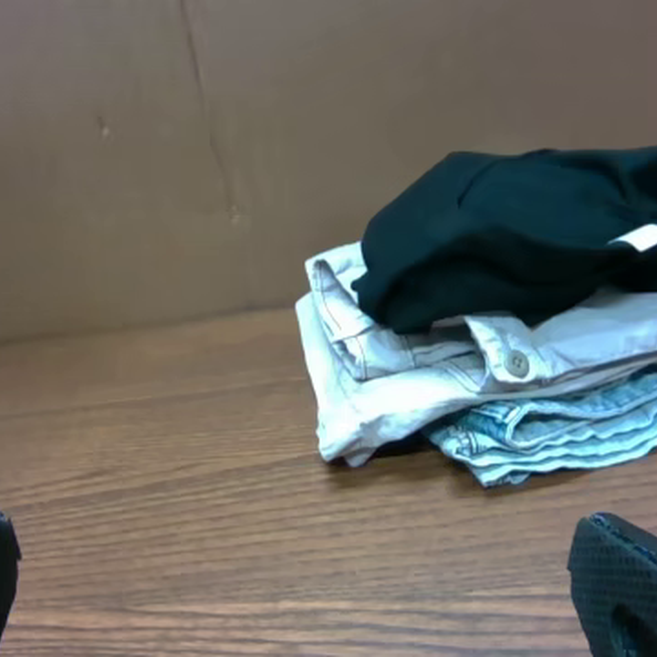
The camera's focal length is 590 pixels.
How much further along its pointing direction must the tool tip go to reach the level of the black garment at pixel (486, 243)? Roughly is fine.

25 centimetres.

how far do I still have to push forward to be even with the white tag at pixel (648, 236)
Roughly is fine.

24 centimetres.

Sideways distance, fingertips to the black garment at pixel (486, 243)? Roughly is fine.

Right by 11 centimetres.

How far should the hand move laterally to line up with the white tag at pixel (648, 236)? Roughly is fine.

Right by 19 centimetres.

